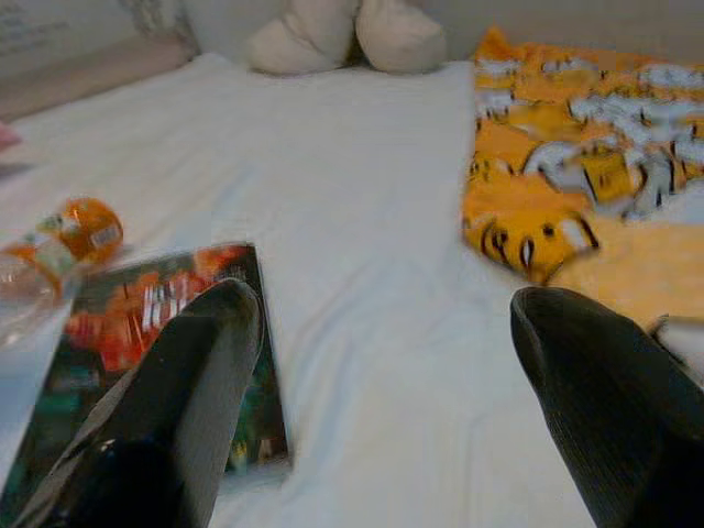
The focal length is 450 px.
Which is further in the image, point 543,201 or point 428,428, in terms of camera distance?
point 543,201

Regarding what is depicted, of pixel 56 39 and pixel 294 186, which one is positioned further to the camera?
pixel 56 39

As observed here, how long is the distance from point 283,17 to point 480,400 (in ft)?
3.396

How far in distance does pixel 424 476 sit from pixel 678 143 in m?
0.546

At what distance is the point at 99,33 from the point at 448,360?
42.27 inches

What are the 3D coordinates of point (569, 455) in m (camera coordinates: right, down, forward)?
(0.040, 0.036, 0.081)

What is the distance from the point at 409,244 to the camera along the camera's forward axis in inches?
15.54

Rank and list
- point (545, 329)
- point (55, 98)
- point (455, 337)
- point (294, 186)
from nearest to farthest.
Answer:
point (545, 329)
point (455, 337)
point (294, 186)
point (55, 98)

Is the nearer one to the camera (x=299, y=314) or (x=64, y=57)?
(x=299, y=314)

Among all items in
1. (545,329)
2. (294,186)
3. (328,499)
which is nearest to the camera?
(545,329)

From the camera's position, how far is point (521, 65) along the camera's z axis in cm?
92.6

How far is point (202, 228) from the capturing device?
43.5 centimetres

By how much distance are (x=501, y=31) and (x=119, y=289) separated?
1062mm

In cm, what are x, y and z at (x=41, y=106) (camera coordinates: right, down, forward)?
(-60.3, -30.0, 86.8)

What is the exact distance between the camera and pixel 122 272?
0.359 metres

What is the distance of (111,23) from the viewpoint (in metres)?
0.996

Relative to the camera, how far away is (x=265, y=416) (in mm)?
244

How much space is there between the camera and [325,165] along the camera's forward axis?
56.2 centimetres

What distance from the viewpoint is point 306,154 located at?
597 millimetres

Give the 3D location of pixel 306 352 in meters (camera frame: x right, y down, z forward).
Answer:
(-0.028, 0.060, 0.290)

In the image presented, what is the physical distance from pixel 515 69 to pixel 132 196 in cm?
76.8

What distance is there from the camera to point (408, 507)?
0.208 metres

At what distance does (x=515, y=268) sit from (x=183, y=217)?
1.066 ft
